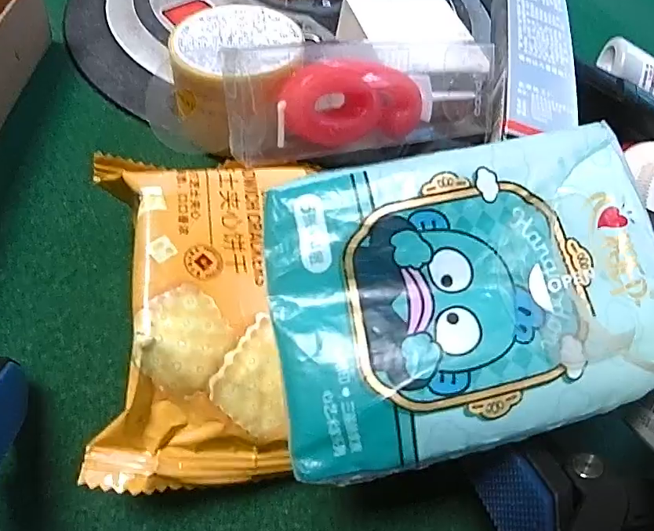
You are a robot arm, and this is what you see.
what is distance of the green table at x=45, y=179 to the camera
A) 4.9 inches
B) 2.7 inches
A) 4.9 inches
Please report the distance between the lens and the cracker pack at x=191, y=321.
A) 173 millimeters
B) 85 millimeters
B) 85 millimeters
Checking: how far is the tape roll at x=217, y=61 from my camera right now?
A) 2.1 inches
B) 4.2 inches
B) 4.2 inches
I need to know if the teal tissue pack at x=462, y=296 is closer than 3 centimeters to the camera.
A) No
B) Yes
A) No
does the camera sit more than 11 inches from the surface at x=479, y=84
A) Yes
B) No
B) No
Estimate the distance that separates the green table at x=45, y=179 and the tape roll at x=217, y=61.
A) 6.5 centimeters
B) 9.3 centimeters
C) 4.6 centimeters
A) 6.5 centimeters
